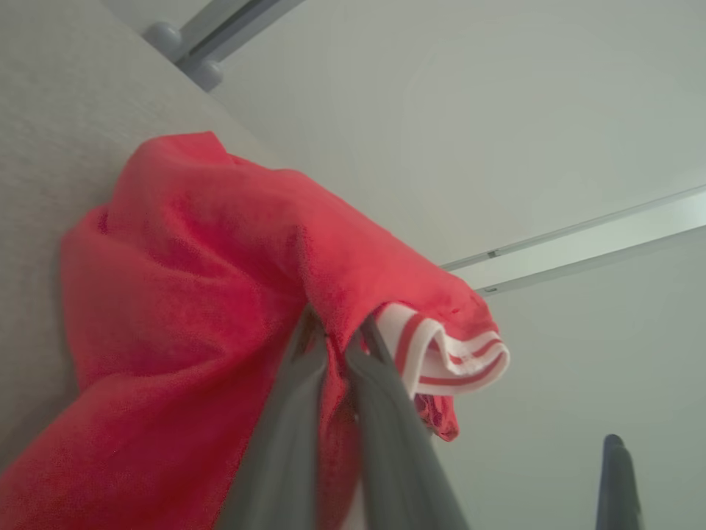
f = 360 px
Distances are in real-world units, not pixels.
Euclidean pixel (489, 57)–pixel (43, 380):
685 millimetres
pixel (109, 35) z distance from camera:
202 millimetres
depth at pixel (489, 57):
592 millimetres
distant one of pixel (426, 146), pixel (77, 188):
Pixel (426, 146)
